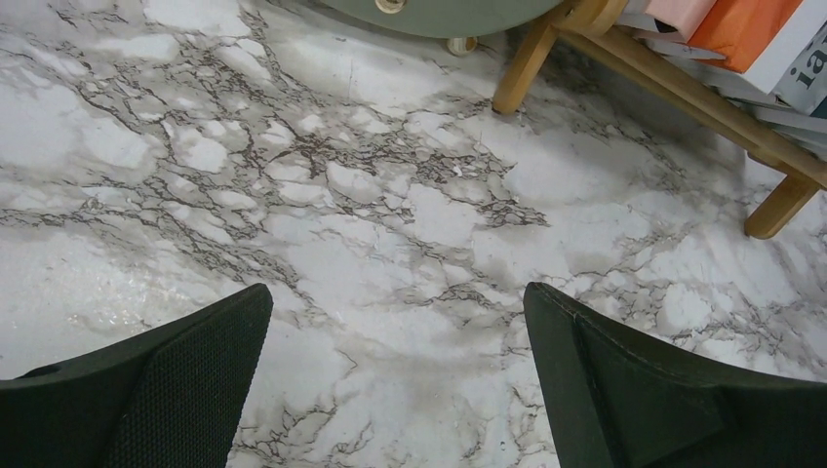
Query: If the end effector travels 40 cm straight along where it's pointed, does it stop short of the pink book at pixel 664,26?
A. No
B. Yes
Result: A
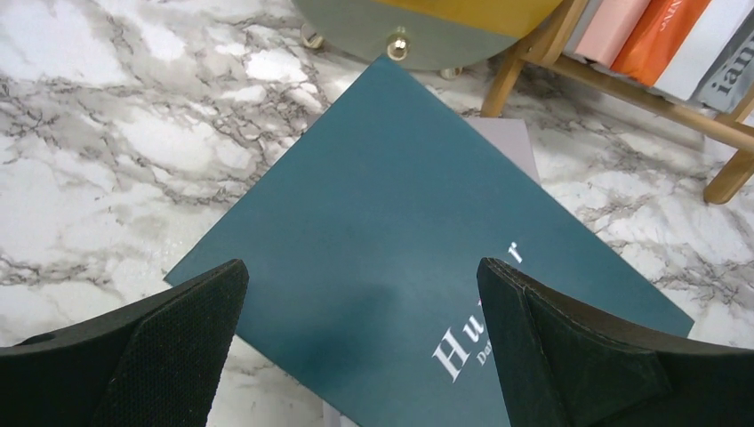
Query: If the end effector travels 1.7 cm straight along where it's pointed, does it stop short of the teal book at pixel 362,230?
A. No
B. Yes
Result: B
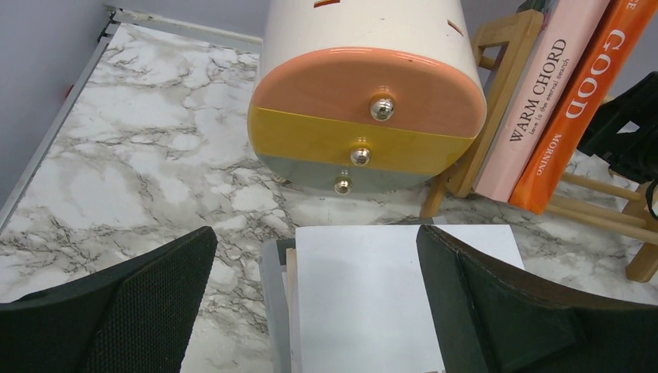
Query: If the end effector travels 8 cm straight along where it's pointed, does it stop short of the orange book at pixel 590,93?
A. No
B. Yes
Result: B
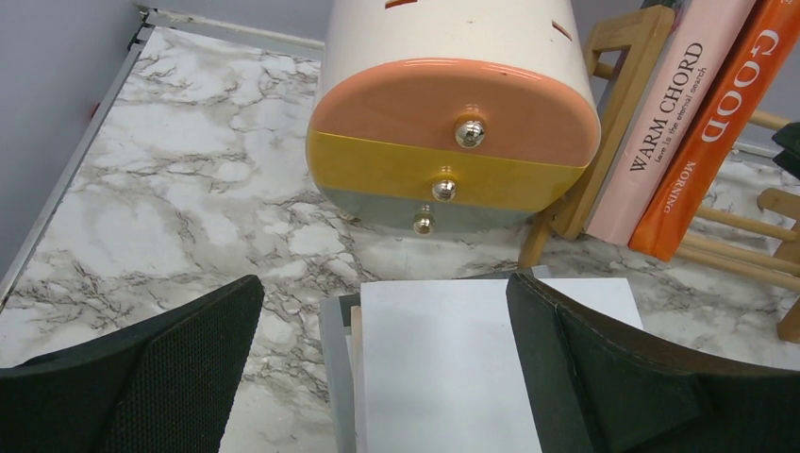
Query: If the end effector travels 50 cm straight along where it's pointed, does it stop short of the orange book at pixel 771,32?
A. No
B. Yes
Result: A
